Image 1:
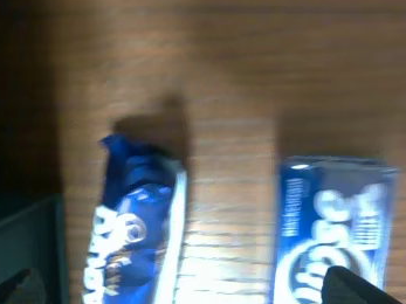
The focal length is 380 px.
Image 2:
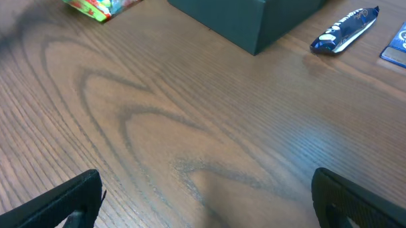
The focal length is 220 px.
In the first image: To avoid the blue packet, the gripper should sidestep right.
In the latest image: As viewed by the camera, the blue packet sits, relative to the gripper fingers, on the right.
